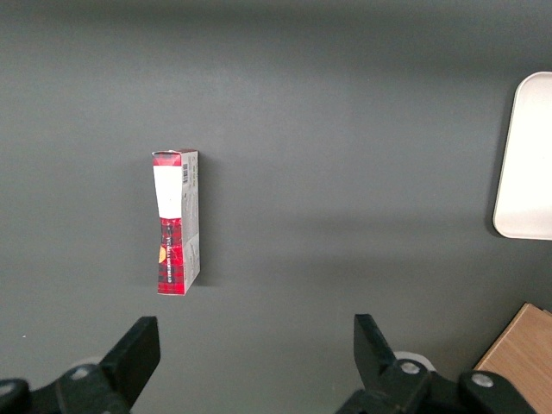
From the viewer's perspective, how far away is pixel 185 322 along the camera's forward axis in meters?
0.587

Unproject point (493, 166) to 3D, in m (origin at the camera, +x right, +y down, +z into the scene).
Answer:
(0.347, -0.073, 0.535)

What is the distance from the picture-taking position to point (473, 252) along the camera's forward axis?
56.3 centimetres

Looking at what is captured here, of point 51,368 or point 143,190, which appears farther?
point 51,368

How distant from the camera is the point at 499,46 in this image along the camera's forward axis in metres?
0.497

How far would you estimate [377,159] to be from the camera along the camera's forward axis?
530 millimetres

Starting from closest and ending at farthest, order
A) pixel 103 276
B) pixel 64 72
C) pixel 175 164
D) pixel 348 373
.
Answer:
pixel 175 164, pixel 64 72, pixel 103 276, pixel 348 373

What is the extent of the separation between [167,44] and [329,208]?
1.154ft

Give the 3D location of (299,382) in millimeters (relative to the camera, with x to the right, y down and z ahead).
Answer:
(39, 315, 614)

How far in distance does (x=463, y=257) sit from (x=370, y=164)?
9.05 inches

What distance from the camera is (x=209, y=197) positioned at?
0.542 meters

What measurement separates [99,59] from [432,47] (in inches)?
19.62

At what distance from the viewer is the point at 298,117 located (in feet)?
1.695

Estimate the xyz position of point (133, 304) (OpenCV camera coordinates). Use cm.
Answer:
(-25.2, 16.2, 57.9)

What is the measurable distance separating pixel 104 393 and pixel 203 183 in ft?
1.529

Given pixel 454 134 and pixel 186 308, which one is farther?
pixel 186 308

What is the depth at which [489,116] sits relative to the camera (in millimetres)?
518

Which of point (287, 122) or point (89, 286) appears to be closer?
point (287, 122)

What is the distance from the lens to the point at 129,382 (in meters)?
0.115

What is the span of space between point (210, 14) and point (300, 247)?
1.249 ft

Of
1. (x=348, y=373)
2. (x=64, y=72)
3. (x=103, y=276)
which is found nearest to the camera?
(x=64, y=72)

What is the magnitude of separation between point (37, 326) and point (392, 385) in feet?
2.271

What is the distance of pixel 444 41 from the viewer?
1.621ft
